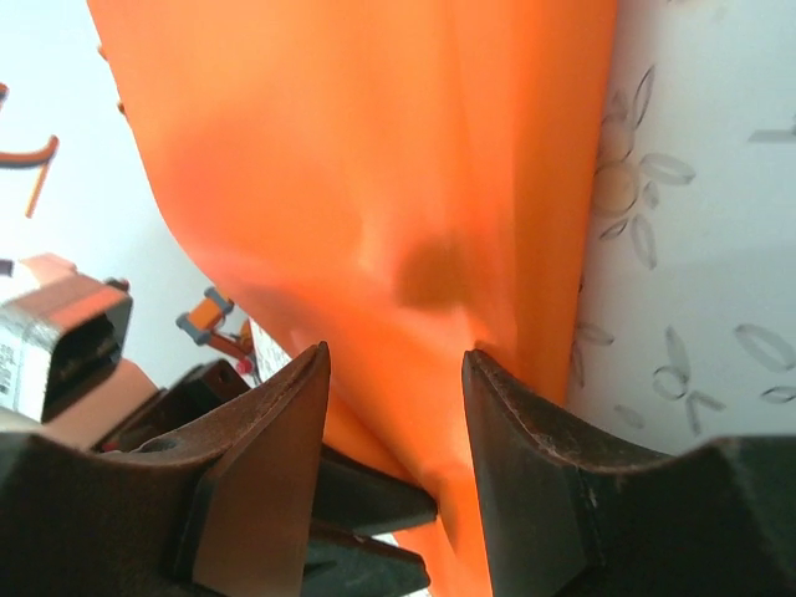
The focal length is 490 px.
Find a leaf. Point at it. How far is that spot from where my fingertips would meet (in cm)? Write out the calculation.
Where the fingertips would meet: pixel (394, 359), depth ~ 14.9 cm
Leaf: pixel (642, 236), depth ~ 9.8 cm
Forward = object depth - fingertip depth = 9.8 - 14.9 = -5.1 cm
Right of the fingertips ~ 5.1 cm
Down from the fingertips ~ -3.1 cm
Distance = sqrt(forward**2 + right**2 + down**2) = sqrt((-5.1)**2 + 5.1**2 + (-3.1)**2) = 7.9 cm
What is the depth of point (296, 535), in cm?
10.6
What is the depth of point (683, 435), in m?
0.099
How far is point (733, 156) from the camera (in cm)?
8.0
